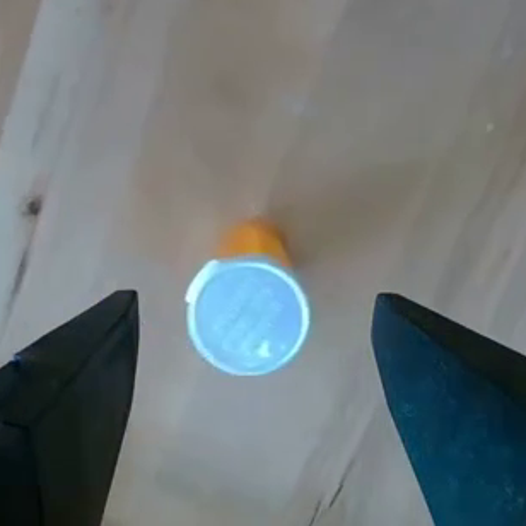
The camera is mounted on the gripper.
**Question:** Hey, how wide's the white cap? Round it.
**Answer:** Maybe 3 centimetres.

